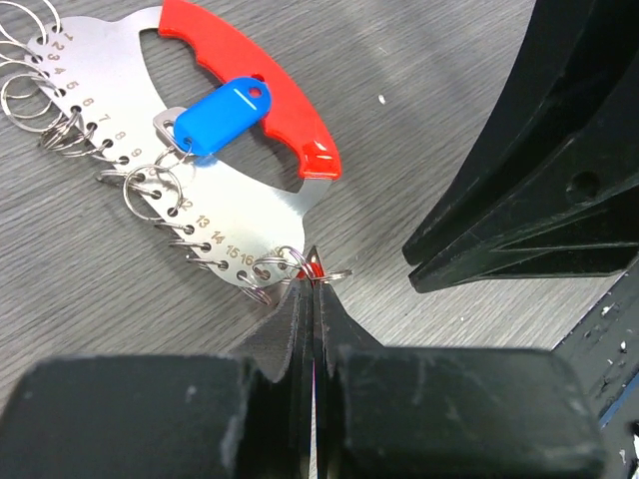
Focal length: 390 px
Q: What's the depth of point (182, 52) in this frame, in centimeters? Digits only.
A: 18.8
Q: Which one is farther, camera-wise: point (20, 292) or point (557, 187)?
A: point (20, 292)
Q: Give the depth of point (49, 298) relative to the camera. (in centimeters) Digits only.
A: 16.2
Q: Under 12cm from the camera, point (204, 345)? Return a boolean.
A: false
